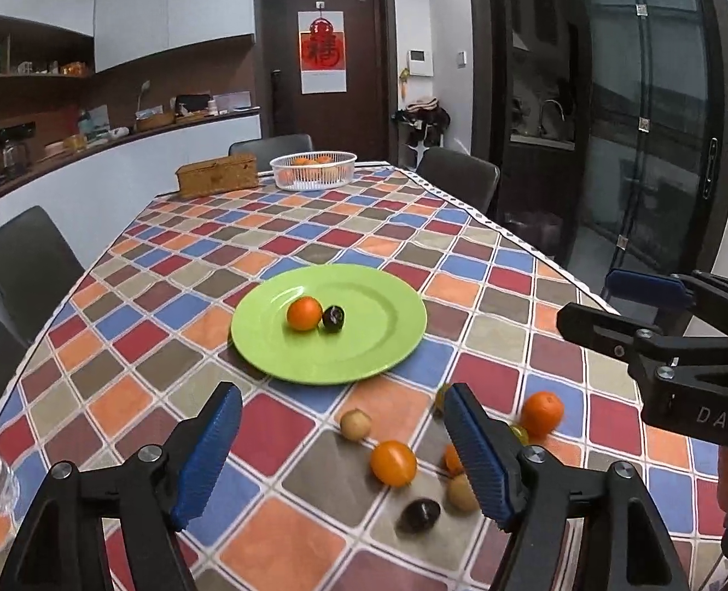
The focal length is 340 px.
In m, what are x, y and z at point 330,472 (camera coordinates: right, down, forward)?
(-0.024, 0.136, 0.232)

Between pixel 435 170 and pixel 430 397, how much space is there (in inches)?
31.62

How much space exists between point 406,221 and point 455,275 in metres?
0.232

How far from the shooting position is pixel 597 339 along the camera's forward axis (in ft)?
0.387

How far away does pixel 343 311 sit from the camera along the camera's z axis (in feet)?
1.225

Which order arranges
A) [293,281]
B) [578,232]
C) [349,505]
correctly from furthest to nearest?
[578,232]
[293,281]
[349,505]

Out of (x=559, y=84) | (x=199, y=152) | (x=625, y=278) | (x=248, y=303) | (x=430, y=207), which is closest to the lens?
(x=625, y=278)

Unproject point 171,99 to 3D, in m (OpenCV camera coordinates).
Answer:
(-1.239, -1.303, 1.667)

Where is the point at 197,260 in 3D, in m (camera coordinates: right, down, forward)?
(-0.294, -0.063, 0.543)

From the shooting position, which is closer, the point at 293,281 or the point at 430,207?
the point at 293,281

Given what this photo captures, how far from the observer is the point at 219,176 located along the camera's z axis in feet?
2.991

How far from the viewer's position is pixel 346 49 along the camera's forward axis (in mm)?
1999

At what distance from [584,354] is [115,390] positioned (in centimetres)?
54.1

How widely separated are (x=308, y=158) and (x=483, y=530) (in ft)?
3.600

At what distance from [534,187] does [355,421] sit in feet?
7.991

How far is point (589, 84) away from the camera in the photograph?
3.277 ft

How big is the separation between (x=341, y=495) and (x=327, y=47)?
8.621ft

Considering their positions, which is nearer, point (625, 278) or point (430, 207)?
point (625, 278)

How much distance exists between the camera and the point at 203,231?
66.4cm

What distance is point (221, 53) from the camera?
1619 mm

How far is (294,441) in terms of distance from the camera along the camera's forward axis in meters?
0.256

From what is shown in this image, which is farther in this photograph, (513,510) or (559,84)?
(559,84)

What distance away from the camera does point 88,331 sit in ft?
1.201
